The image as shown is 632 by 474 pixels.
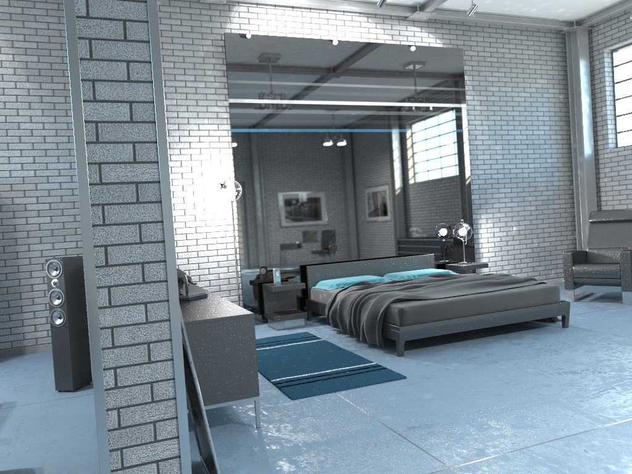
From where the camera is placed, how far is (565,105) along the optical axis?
861 centimetres

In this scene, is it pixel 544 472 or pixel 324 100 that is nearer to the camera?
pixel 544 472

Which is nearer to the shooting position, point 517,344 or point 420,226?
point 517,344

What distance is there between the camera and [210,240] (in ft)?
21.5

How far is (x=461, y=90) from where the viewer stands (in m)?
7.70

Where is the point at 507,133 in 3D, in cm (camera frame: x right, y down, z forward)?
(287, -156, 819)

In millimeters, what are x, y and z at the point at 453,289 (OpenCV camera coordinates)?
(1333, 512, 5311)

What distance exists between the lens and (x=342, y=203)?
23.0 ft

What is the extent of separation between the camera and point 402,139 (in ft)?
24.1

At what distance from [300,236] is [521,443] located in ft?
14.2

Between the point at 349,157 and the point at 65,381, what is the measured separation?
427 cm

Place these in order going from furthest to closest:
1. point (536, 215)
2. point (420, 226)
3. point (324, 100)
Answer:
point (536, 215)
point (420, 226)
point (324, 100)

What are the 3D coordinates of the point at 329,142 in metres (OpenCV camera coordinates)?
(0.18, -1.20, 6.96)

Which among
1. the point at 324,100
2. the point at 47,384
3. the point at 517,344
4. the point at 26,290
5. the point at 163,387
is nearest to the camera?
the point at 163,387

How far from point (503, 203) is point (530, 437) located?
19.0ft

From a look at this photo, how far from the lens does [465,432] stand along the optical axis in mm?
2964

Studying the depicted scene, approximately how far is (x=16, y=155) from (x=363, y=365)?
4.25 m

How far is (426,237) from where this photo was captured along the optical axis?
7.49 metres

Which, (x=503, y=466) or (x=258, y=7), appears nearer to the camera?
(x=503, y=466)

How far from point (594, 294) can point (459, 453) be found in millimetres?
5450

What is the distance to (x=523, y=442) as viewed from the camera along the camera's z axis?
9.18 feet

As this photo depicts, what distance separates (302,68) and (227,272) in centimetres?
270

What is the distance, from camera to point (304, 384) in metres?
4.02
